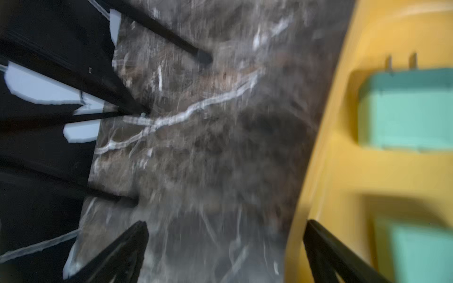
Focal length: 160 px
[request] What side-to-side motion aligns the claw with the yellow tray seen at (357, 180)? Tell me briefly.
[reply] Probably 10.5 cm right.
[request] wrist camera vertical offset from the tool axis to the yellow tray
Tell me briefly.
[reply] 0.5 cm up in the wrist view.
[request] How much reach is still needed along the approach axis to get level with the yellow tray? Tell me briefly.
[reply] 3.4 cm from the fingertips.
